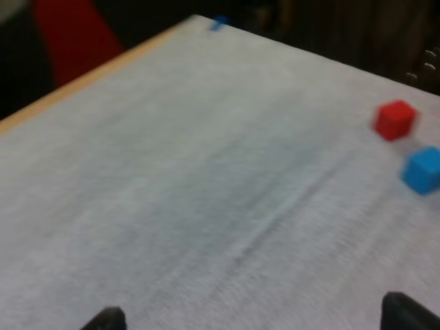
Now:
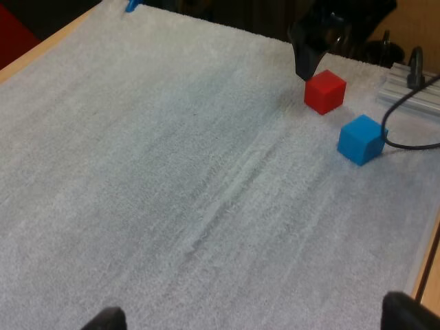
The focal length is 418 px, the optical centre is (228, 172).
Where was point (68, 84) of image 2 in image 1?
[148, 92]
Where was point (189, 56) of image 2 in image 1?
[261, 75]
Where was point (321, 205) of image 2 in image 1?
[377, 231]
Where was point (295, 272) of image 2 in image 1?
[343, 293]
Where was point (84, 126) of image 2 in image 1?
[157, 131]
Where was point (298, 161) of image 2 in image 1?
[358, 185]
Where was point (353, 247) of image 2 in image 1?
[406, 277]
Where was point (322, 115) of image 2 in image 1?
[389, 142]
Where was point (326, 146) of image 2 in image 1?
[389, 173]
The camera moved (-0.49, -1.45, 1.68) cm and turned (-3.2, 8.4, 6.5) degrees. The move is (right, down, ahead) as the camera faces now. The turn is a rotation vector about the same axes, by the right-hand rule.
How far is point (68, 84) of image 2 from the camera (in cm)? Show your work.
Match in image 1: (148, 92)
Lens distortion: small
Without the rotation = (148, 92) rotated by (3.2, -8.4, -6.5) degrees = (70, 77)
Parallax in y = 77 - 84 = -7 px, too small to triangulate
Depth by eye: about 66.4 cm
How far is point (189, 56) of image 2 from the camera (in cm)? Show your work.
Match in image 1: (261, 75)
Lens distortion: small
Without the rotation = (261, 75) rotated by (3.2, -8.4, -6.5) degrees = (187, 50)
Parallax in y = 50 - 56 = -6 px, too small to triangulate
Depth by eye: about 69.1 cm
